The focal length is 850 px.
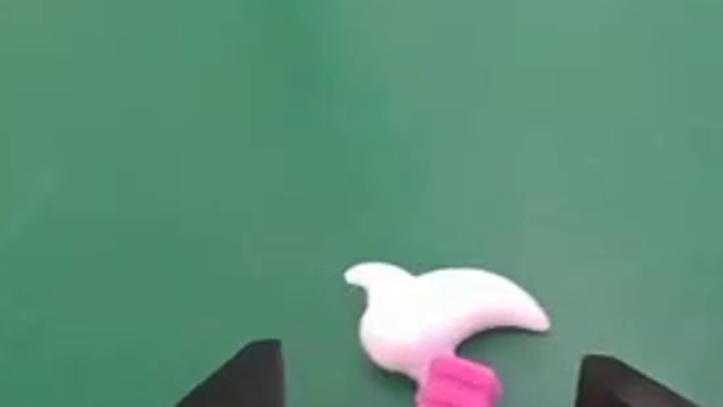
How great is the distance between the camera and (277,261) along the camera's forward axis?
16.3cm

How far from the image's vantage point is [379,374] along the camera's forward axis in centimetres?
14.7

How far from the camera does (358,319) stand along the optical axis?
15.4 cm

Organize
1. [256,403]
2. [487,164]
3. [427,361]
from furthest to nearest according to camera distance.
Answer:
[487,164] > [427,361] > [256,403]

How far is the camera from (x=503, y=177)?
0.166 metres

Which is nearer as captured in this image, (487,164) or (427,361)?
(427,361)

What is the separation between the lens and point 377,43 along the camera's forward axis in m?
0.189

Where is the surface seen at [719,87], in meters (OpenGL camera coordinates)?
(0.070, 0.023, -0.170)

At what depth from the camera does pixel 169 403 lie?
5.91 inches

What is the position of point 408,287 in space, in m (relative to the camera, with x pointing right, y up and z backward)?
(0.008, -0.015, -0.148)

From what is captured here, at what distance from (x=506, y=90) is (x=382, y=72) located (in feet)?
0.087

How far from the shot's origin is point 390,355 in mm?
143

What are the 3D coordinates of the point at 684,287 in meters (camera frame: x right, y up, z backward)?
(0.056, -0.015, -0.148)

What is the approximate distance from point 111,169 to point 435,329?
80mm

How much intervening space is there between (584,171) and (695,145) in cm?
2.2

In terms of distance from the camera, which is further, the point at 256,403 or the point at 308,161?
the point at 308,161

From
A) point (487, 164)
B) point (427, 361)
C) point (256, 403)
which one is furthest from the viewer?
point (487, 164)

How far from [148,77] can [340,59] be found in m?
0.044

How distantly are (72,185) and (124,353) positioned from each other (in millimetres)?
43

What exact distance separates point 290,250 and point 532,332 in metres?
0.048

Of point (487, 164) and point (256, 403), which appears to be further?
point (487, 164)

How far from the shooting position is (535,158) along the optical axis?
6.57 inches

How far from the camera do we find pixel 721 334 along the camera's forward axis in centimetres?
14.3
